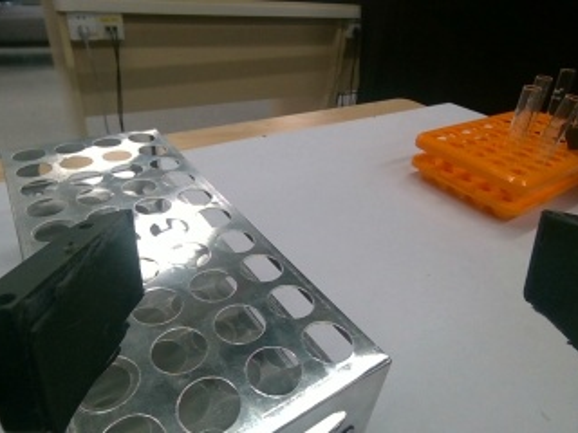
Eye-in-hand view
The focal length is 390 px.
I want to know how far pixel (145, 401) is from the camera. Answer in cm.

around 11.8 centimetres

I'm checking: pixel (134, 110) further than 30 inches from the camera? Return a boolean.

true

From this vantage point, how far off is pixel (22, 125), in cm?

around 216.3 centimetres

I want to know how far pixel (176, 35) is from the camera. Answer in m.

around 1.463 metres

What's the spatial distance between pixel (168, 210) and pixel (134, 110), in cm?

around 147.4 centimetres

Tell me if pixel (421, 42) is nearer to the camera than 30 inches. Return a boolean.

false

